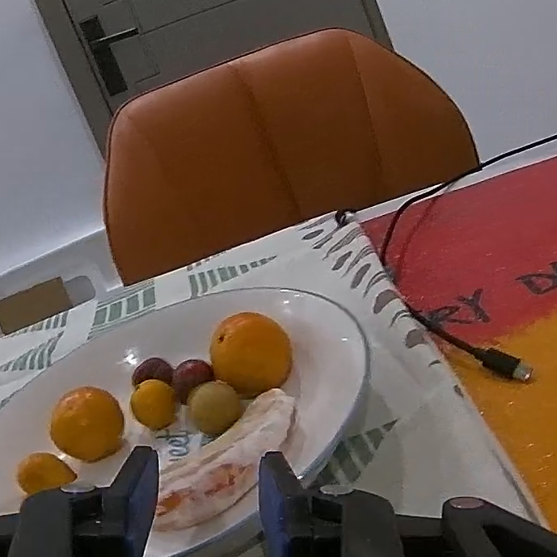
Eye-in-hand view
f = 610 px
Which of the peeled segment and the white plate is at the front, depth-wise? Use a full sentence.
Between the peeled segment and the white plate, the one closer to the camera is the peeled segment.
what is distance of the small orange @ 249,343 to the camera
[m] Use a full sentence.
The camera sees the small orange @ 249,343 at a depth of 0.290 m.
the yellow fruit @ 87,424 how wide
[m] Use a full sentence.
The real width of the yellow fruit @ 87,424 is roughly 0.038 m.
